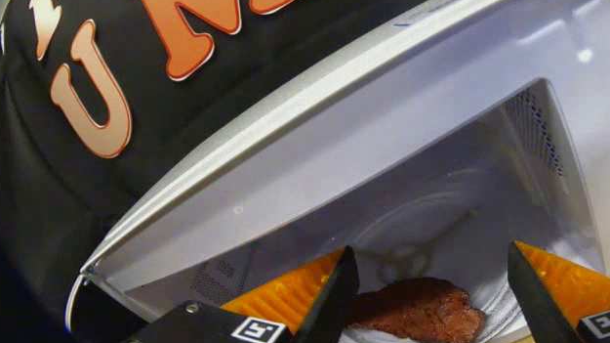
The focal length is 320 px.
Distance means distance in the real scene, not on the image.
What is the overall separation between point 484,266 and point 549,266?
0.423ft

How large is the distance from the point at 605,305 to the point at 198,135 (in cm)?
66.4

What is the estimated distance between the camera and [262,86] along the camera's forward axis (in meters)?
0.55

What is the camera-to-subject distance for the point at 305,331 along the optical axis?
0.10 metres

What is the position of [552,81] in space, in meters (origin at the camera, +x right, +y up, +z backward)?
(0.073, 0.029, -0.068)

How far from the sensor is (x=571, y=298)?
7.2cm

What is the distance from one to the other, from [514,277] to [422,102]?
0.11 meters

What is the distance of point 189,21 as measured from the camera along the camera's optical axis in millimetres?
499

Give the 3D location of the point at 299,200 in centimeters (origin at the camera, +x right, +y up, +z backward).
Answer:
(-0.2, -1.0, -9.8)

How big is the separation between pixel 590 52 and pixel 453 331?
215 mm

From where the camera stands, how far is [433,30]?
6.7cm

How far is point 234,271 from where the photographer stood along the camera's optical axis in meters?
0.32

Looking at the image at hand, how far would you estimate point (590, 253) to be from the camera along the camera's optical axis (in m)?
0.13

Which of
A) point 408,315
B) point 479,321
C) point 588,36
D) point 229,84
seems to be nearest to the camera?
point 588,36

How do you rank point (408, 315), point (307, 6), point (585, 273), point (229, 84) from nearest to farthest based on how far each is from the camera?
point (585, 273) < point (408, 315) < point (307, 6) < point (229, 84)

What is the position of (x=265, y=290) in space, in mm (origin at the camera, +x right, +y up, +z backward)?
(-21, -57, -126)

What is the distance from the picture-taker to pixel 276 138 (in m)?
0.09

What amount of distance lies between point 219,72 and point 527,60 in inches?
21.93

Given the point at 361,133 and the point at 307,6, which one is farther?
the point at 307,6

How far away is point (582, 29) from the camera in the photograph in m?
0.06

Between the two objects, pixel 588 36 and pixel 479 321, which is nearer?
pixel 588 36

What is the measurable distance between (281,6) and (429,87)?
1.627 feet

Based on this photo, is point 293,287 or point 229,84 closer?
point 293,287
